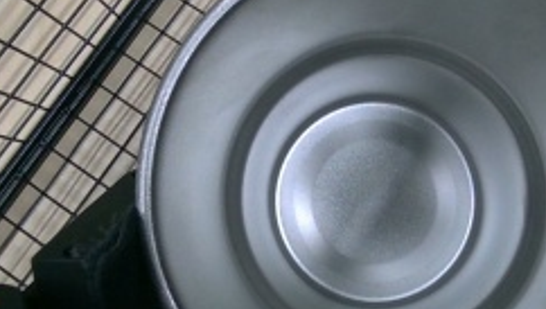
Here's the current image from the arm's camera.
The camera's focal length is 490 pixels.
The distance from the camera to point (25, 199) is 180 millimeters.
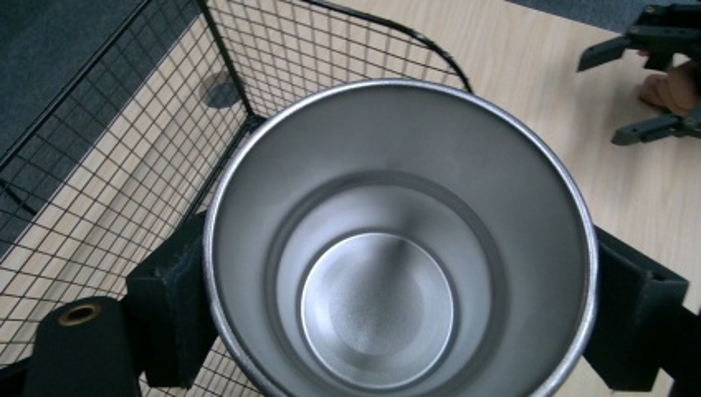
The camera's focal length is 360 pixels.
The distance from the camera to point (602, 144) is 361 millimeters.
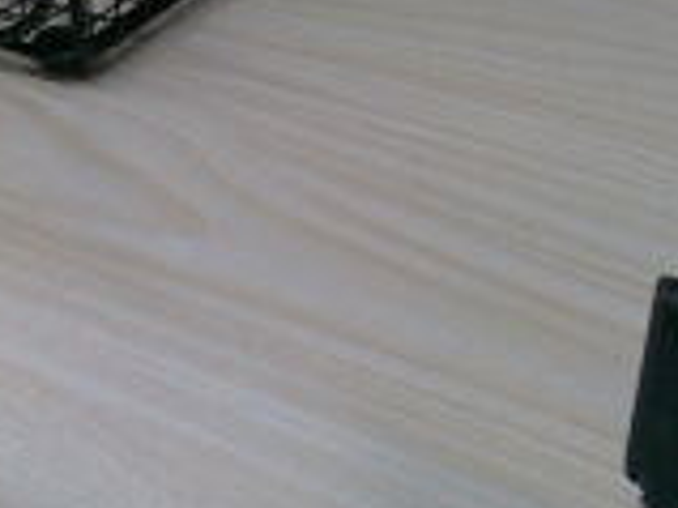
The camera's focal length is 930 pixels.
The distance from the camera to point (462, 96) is 249 millimeters.
